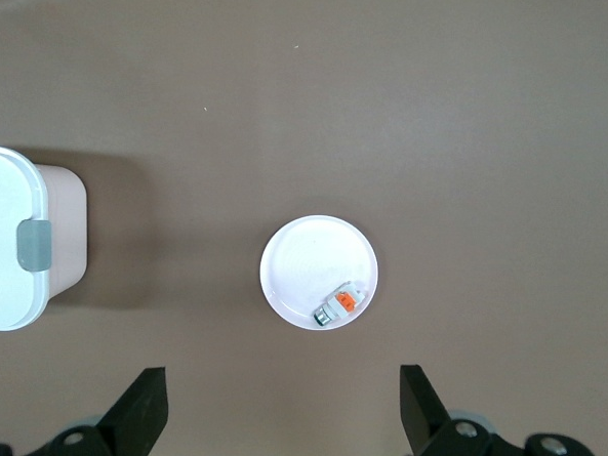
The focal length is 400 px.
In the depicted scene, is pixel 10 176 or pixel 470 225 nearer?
pixel 10 176

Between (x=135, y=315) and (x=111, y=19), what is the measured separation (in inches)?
18.50

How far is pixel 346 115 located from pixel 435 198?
0.617ft

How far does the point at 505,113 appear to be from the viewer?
1.934 feet

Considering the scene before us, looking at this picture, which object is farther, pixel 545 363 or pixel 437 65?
pixel 545 363

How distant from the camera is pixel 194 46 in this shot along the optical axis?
1.986 feet

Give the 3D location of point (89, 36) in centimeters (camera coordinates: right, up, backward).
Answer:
(-33.1, 29.7, -61.3)

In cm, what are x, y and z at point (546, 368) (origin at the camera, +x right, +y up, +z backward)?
(39.7, -23.0, -63.6)

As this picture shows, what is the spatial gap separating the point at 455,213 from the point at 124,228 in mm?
531

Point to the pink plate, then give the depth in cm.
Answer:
(302, 258), 63.4 cm

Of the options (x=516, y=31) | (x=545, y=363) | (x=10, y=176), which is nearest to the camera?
(x=10, y=176)

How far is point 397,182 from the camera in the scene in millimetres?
613

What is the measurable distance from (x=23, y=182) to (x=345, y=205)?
16.89 inches

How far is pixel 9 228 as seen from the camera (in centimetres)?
49.0

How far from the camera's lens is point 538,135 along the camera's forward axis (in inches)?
23.25

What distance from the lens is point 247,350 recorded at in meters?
0.66

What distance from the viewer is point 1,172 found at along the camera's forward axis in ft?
1.58

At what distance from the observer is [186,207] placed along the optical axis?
2.095 feet
